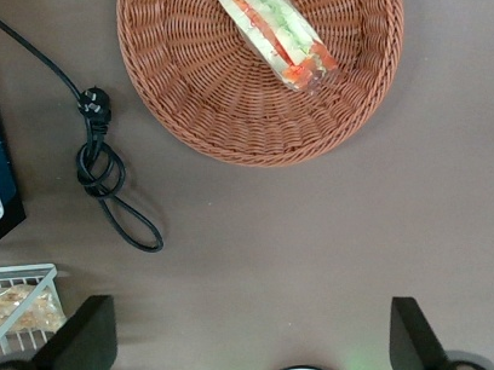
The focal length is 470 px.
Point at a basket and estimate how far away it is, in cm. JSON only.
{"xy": [204, 84], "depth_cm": 54.1}
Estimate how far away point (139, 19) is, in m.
0.495
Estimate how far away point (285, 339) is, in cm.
67.6
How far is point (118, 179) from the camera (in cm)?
59.0
